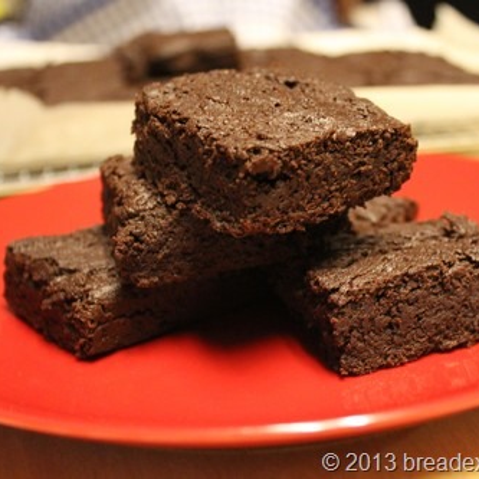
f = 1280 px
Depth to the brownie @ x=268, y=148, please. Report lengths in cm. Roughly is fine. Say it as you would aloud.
Thirty centimetres.

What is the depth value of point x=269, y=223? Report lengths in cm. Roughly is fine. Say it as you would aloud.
Thirty centimetres.

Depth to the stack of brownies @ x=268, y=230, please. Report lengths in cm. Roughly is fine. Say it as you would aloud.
Thirty centimetres.

